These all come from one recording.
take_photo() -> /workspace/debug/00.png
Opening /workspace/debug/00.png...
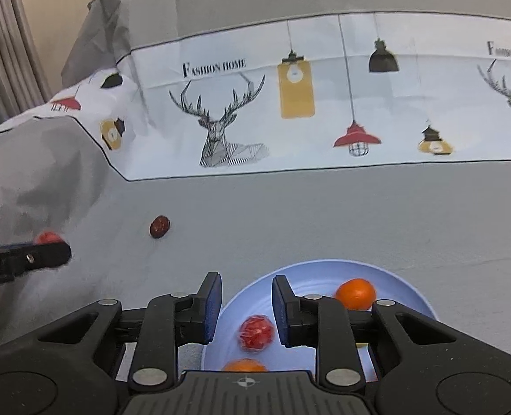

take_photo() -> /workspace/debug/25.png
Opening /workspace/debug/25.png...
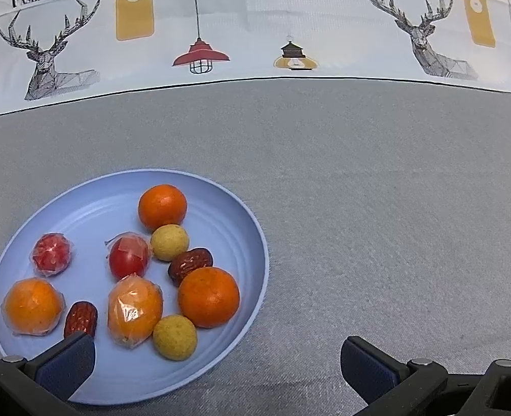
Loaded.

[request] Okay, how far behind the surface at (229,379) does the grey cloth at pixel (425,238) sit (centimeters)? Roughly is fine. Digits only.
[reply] 9
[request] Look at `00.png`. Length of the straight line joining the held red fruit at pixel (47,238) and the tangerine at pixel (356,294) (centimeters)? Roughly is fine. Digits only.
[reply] 26
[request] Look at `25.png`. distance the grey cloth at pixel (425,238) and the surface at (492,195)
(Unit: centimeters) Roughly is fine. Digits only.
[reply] 12
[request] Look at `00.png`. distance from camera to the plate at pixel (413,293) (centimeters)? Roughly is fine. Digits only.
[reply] 27
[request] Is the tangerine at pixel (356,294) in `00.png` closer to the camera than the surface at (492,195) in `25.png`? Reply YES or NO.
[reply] YES.
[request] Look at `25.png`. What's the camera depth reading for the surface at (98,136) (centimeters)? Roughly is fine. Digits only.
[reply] 41
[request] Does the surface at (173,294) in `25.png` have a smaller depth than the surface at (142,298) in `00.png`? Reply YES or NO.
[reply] YES.
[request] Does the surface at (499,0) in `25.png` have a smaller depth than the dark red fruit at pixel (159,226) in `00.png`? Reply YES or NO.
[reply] NO.
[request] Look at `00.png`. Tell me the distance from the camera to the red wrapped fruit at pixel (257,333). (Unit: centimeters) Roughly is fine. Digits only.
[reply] 26
